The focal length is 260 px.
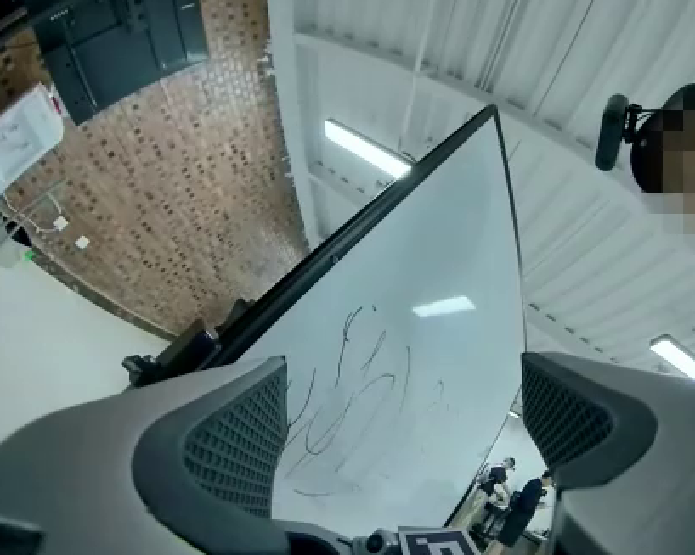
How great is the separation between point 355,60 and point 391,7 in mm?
469

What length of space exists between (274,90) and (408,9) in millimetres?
1401

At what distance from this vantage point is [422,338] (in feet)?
1.185

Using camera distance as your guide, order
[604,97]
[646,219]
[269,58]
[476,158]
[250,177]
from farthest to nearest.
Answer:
[250,177] > [269,58] > [646,219] > [604,97] > [476,158]

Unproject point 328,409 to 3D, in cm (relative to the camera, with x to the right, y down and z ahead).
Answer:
(-2.4, 14.4, 27.7)

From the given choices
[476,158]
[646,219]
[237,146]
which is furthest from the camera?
[237,146]

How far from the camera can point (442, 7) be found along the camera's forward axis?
37.51 inches

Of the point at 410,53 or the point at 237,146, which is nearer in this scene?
the point at 410,53

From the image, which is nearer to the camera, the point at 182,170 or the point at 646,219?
the point at 646,219

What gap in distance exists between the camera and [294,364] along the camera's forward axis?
0.238m

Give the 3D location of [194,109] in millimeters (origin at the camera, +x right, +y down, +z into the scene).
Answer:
(-1249, -1211, 1648)

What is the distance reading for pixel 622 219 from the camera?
1.063 m

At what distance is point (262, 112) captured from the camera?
83.07 inches

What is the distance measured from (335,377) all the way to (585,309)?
273.5cm

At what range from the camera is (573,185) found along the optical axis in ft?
3.941

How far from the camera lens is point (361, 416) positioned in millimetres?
313

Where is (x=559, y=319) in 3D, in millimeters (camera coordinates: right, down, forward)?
(2207, 554, 2161)

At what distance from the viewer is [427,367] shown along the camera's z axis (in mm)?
389

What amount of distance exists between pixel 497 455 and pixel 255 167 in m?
6.395

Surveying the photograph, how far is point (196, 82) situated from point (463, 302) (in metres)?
2.248

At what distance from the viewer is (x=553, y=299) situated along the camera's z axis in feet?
6.701

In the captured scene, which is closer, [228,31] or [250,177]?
[228,31]

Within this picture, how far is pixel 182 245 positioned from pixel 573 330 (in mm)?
4176
